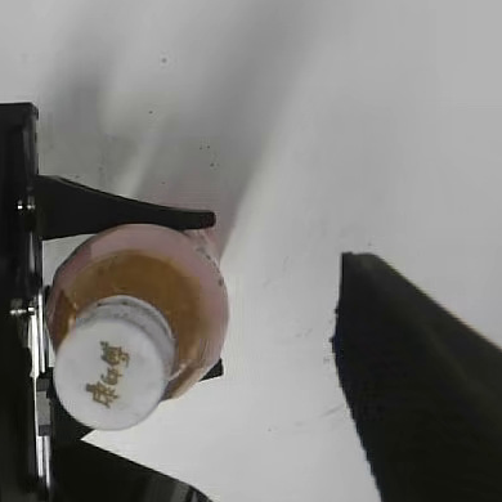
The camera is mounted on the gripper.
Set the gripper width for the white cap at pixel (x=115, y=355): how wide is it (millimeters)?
28 mm
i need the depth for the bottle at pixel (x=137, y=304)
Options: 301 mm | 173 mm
173 mm
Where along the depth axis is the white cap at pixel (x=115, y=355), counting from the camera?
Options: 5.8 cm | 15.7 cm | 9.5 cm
15.7 cm
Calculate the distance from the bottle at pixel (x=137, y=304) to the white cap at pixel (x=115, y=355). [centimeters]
1.9 cm
